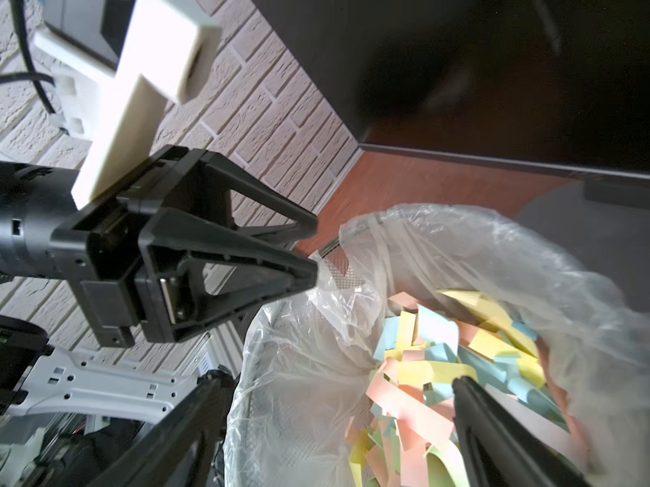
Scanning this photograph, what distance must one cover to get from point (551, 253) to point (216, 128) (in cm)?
65.3

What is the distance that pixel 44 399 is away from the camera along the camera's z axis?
336 millimetres

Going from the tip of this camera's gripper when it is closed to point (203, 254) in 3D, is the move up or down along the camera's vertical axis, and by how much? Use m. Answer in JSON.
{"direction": "up", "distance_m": 0.044}

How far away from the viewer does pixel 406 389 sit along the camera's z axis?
0.747 ft

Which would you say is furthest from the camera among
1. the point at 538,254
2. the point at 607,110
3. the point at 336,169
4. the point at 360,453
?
the point at 336,169

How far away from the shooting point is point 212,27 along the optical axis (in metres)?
0.107

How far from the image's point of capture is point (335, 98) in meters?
0.395

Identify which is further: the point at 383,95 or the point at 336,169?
the point at 336,169

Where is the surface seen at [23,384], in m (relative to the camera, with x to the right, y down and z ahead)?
(-0.336, 0.148, 0.325)

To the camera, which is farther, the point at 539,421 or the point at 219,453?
the point at 219,453

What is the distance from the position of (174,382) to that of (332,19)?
52.0 cm

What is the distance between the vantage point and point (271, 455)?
0.200 meters

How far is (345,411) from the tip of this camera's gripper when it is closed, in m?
0.210

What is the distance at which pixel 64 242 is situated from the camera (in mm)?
115

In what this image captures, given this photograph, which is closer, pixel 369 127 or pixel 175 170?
pixel 175 170

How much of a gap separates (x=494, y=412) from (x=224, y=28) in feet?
2.334

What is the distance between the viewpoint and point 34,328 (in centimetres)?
34.5

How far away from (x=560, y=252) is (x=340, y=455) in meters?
0.234

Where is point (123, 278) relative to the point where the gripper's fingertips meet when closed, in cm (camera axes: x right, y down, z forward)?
(-9.5, -3.5, 3.1)

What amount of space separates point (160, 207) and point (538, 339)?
0.270 m

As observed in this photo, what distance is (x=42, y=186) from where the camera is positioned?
5.82 inches

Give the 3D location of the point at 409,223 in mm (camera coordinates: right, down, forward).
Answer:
(64, -14, 204)

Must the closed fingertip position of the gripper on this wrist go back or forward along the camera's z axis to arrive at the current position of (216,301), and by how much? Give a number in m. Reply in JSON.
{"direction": "forward", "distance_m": 0.065}

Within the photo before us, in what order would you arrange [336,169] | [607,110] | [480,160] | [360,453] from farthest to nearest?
[336,169], [480,160], [360,453], [607,110]

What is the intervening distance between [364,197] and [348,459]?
48.2 centimetres

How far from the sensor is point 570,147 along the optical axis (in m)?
0.220

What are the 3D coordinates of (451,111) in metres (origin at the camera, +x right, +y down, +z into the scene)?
(0.133, -0.129, 0.278)
